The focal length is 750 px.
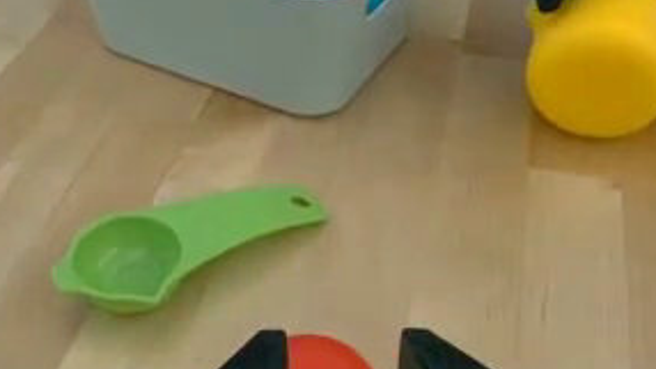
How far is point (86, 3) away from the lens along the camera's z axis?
0.530 m

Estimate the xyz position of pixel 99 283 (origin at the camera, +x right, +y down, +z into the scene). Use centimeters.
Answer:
(-10.3, 4.4, 32.6)

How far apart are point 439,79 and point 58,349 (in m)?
0.275

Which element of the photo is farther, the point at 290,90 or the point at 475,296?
the point at 290,90

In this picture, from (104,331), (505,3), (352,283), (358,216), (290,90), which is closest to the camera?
(104,331)

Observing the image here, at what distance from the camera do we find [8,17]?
1.691 feet

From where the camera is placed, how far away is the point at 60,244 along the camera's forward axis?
0.360m

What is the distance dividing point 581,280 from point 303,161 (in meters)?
0.153

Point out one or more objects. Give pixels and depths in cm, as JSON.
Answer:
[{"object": "basket", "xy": [244, 3], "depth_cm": 39.2}]

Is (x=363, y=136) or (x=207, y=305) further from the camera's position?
(x=363, y=136)

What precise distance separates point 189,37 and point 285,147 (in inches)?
3.48

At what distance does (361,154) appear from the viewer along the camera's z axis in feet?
1.357

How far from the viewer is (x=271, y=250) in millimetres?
360

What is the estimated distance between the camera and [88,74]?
18.33 inches

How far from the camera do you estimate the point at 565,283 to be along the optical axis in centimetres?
35.0

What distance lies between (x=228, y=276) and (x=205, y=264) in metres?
0.021

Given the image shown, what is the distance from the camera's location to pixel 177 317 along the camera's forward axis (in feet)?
1.081

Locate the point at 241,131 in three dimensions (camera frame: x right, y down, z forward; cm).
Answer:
(-5.0, -3.0, 42.6)
